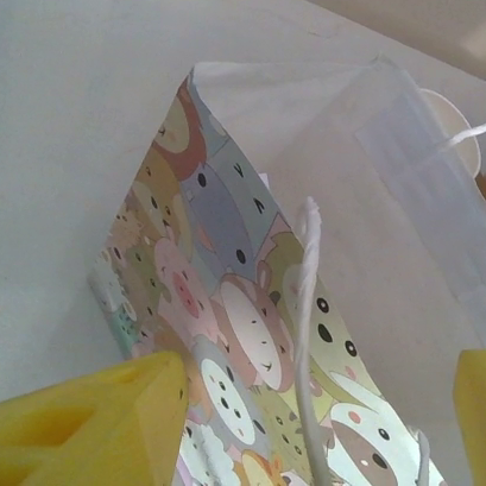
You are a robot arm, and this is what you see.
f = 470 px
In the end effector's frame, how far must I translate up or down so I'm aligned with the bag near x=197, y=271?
Down: 45 mm.
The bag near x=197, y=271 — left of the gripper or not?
Yes.
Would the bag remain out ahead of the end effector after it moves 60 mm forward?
Yes.
